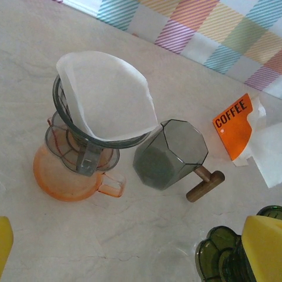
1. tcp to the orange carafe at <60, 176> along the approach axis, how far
21.3 cm
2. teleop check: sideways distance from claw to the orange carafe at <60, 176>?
9.4 cm left
